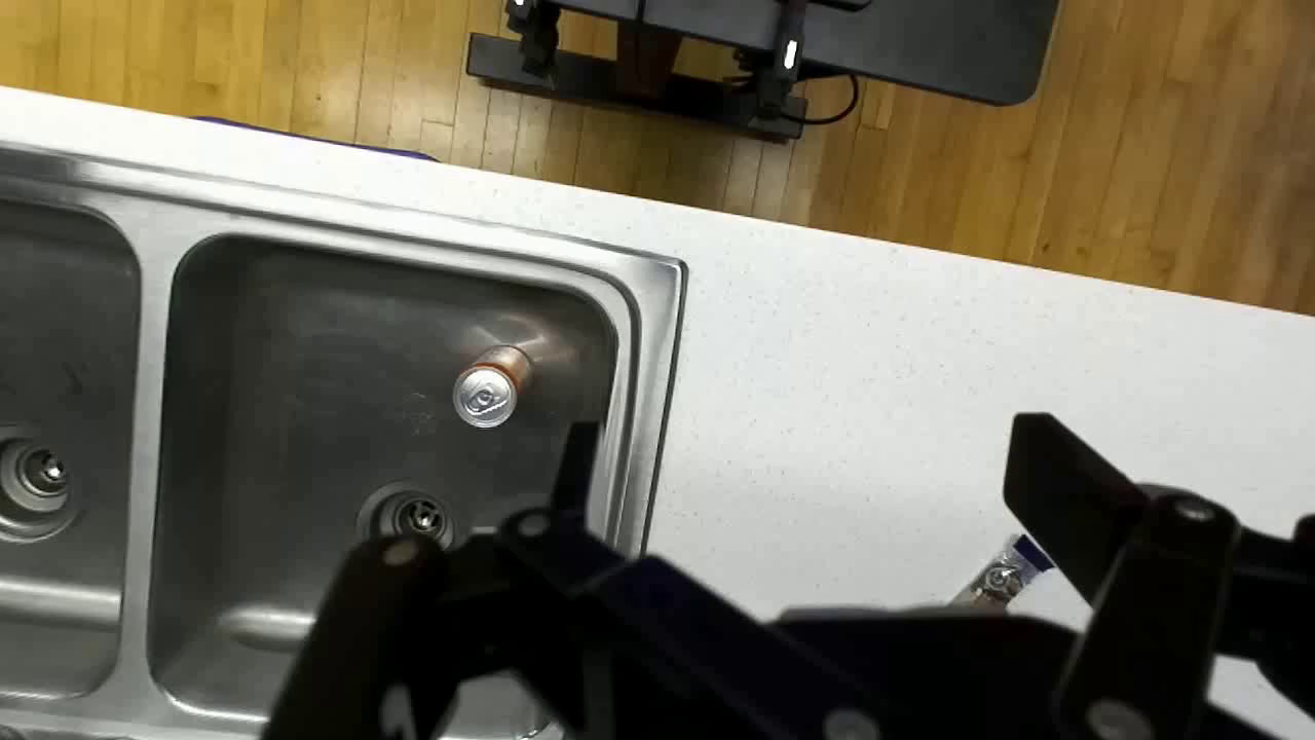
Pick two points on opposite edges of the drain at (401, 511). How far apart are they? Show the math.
Physical span ≈ 9.4 cm
Edge pixels: (362, 507), (458, 519)
Span in the image = √((458 − 362)² + (519 − 507)²) = 97 px
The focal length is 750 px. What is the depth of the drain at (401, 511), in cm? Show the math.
Depth = focal length × physical span / span in the image = 750 × 9.4 / 97 = 72.7 cm
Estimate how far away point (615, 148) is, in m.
1.473
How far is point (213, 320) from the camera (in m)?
0.649
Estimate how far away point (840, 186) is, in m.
1.515
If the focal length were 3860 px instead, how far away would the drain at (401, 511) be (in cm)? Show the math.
Depth = focal length × physical span / span in the image = 3860 × 9.4 / 97 = 374.1 cm
